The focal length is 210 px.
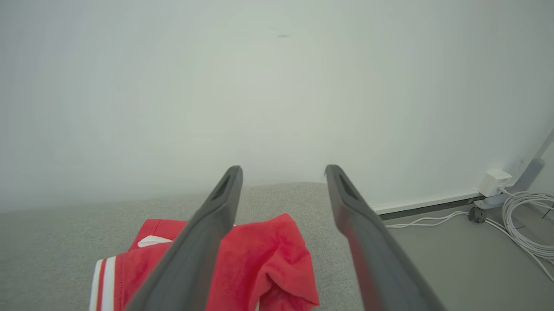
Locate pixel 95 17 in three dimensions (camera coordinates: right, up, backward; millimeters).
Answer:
(-277, 206, -308)

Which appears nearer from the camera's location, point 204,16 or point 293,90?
point 204,16

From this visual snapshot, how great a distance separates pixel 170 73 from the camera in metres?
0.363

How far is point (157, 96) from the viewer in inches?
14.89

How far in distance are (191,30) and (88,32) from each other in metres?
0.158

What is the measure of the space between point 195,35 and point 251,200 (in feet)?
0.922

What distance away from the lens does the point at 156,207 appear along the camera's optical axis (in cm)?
31.0

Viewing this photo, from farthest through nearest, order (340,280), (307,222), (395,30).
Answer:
(395,30), (307,222), (340,280)

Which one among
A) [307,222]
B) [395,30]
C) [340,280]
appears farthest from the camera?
[395,30]

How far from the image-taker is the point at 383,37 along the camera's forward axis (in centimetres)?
37.7

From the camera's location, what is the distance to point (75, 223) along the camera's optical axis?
272 mm

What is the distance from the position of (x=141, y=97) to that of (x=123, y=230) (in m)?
0.229

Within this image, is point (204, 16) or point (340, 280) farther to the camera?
point (204, 16)

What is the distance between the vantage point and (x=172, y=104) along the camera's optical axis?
389 mm

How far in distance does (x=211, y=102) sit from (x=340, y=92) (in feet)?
0.817

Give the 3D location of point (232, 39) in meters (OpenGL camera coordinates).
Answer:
(-0.074, 0.189, -0.351)

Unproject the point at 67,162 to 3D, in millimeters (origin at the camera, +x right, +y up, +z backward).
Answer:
(-423, -17, -413)

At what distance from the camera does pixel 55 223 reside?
0.267 metres

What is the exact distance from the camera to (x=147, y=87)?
0.368 m

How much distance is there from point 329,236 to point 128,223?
0.888ft

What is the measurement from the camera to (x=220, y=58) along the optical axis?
362 millimetres

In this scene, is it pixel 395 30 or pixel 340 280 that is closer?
pixel 340 280

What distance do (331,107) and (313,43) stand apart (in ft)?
0.416
